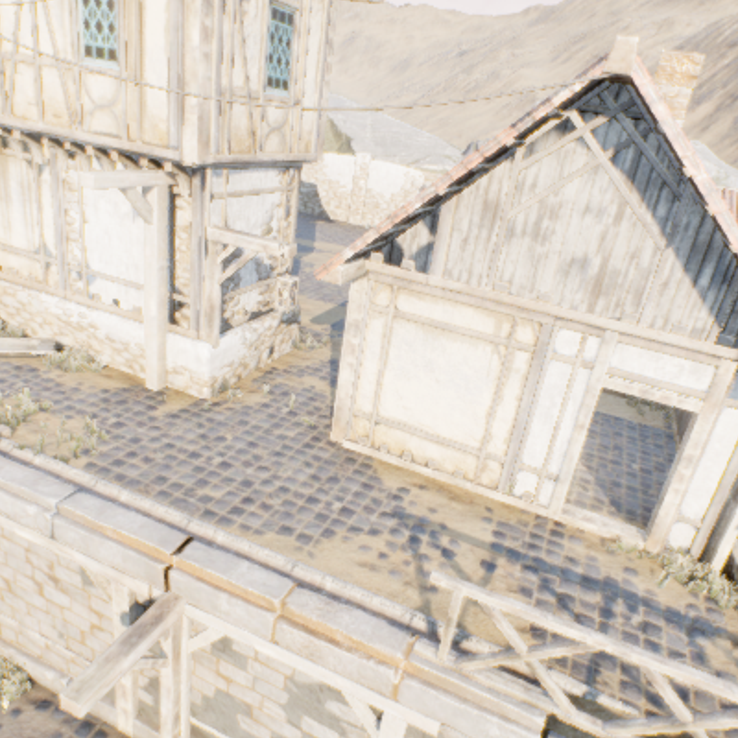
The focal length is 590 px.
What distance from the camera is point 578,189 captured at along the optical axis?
709 centimetres

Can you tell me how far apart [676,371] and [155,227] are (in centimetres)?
786

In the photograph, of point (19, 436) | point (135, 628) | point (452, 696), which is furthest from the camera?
point (19, 436)

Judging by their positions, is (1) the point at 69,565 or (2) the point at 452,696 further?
(1) the point at 69,565

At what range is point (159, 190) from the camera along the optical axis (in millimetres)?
9257

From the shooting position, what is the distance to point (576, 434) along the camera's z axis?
8.10 m

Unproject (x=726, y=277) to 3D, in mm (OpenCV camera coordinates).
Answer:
(4099, -1046, 6728)

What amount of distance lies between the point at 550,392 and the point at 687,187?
3.00 metres

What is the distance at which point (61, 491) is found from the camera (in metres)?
7.53

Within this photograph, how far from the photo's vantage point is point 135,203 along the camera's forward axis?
8.98 m

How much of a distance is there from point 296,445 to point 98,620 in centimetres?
362

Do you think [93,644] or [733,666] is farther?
[93,644]

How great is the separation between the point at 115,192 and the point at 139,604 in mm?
6691

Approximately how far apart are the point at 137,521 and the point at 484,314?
521cm

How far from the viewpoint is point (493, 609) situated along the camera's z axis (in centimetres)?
545

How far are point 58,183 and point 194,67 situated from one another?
3.90 meters

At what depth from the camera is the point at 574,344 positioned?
779 centimetres

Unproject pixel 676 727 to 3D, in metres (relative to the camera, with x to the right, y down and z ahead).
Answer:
(2.68, 3.13, 5.09)

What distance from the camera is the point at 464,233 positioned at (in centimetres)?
780

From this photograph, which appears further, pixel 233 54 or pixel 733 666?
pixel 233 54

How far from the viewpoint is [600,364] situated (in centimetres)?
768

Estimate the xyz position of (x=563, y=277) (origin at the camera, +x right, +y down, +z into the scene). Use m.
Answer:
(2.48, -1.16, 7.48)

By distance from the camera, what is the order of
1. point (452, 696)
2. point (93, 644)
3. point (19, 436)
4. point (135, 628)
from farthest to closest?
1. point (19, 436)
2. point (93, 644)
3. point (135, 628)
4. point (452, 696)
